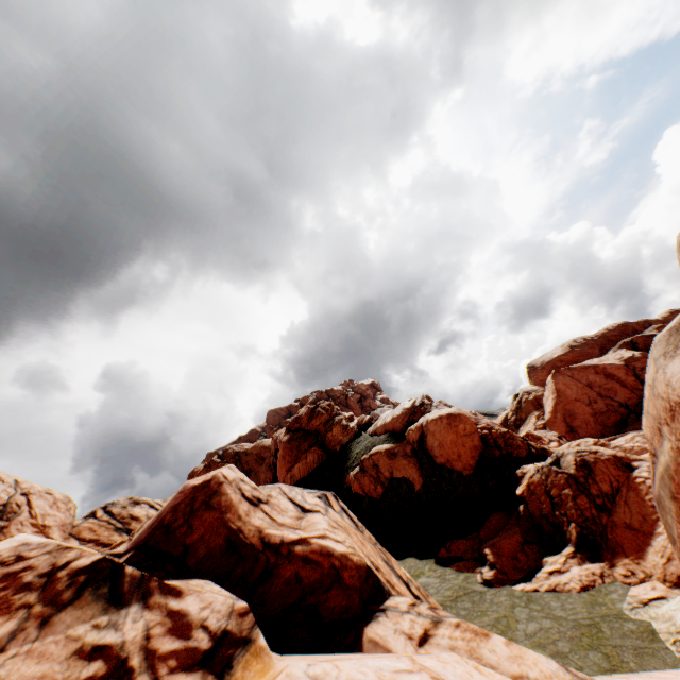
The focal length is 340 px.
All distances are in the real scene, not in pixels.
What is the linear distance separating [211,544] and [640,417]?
60.5 metres

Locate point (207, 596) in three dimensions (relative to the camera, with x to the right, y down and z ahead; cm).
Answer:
(-286, 556, 736)

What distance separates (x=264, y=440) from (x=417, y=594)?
2059 inches

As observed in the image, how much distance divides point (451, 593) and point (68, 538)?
256 ft

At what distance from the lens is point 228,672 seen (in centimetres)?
596

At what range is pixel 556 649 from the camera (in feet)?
39.7

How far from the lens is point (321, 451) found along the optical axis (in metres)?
45.3

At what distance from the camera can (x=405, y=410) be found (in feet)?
117

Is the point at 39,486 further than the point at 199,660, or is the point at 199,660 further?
the point at 39,486

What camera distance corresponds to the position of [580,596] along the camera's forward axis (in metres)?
14.8

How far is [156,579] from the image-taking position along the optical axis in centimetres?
734

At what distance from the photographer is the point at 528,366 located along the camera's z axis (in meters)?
68.9

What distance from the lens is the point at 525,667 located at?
7.97m

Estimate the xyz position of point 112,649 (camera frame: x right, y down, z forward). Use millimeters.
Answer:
(-3980, 5409, 5938)

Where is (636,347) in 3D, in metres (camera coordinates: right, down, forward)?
(49.05, 1.32, 56.16)

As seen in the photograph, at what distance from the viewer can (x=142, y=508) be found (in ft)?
251

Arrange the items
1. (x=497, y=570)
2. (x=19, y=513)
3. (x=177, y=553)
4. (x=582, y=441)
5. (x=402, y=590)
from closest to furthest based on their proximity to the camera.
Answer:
(x=177, y=553) → (x=402, y=590) → (x=497, y=570) → (x=582, y=441) → (x=19, y=513)

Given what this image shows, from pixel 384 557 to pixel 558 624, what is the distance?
23.1 ft

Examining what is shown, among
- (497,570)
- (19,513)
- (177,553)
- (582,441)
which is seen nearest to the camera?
(177,553)

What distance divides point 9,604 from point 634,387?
65969 mm

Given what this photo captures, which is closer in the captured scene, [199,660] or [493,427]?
[199,660]

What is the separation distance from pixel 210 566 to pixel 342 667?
591cm

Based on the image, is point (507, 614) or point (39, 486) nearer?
point (507, 614)
